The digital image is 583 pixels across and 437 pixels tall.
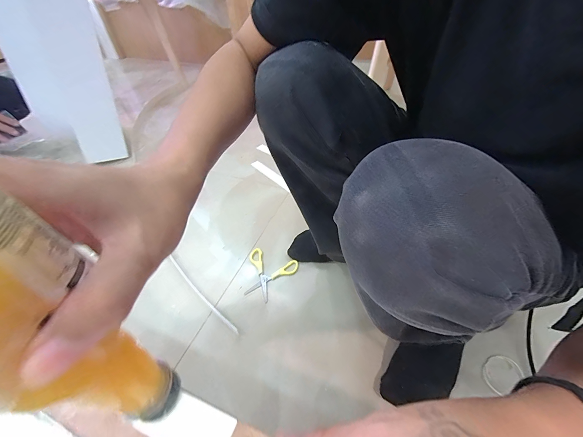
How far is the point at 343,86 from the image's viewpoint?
25.6cm

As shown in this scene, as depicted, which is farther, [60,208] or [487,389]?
[487,389]

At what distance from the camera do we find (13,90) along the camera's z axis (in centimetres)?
99.8

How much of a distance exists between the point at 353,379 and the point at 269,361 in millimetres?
137

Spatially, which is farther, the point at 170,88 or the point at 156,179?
the point at 170,88

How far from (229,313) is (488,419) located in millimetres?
441

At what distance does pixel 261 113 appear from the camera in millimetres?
288

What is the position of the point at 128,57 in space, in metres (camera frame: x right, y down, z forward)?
(-1.049, -1.032, 1.698)

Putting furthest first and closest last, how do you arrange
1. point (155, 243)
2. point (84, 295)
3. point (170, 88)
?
point (170, 88) → point (155, 243) → point (84, 295)

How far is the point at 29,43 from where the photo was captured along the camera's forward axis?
1011 millimetres

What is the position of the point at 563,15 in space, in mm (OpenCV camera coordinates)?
(147, -109, 143)

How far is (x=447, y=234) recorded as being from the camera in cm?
13.6

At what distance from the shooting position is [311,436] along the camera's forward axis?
5.62 inches

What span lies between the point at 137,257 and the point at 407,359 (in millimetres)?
462

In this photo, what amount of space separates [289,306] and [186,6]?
1.702 metres

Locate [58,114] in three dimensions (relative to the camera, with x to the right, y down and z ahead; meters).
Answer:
(-1.127, -0.504, 1.279)

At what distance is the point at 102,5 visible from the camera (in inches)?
51.94

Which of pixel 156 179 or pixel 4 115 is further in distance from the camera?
pixel 4 115

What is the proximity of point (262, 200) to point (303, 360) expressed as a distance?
1.367 ft

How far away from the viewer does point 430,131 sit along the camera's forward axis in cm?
30.8

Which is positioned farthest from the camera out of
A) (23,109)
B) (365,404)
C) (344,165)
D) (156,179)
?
(23,109)

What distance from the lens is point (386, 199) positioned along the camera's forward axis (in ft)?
0.488

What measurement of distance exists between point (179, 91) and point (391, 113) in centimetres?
132.6
